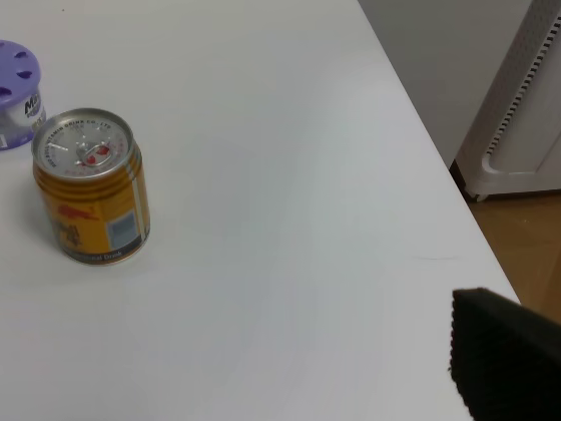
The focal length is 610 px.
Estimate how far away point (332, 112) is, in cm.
53.2
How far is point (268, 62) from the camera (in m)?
0.57
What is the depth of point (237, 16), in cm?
60.7
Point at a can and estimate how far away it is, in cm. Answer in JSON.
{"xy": [88, 160], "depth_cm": 35.1}
